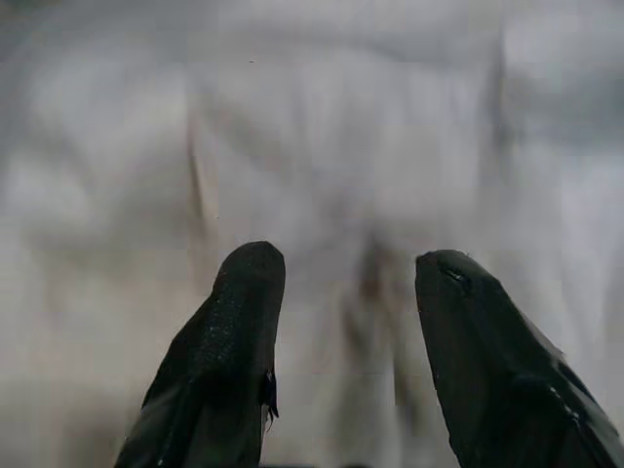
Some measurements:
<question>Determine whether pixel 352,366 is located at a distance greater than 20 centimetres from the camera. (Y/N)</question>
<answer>N.</answer>
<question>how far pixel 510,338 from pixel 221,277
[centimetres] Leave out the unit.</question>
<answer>5</answer>
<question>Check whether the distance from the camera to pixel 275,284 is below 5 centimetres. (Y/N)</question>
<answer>N.</answer>
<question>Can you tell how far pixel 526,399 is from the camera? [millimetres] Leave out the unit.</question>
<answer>60</answer>
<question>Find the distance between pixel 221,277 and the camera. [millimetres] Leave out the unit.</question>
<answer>81</answer>
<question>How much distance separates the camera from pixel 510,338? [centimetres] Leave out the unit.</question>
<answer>7</answer>
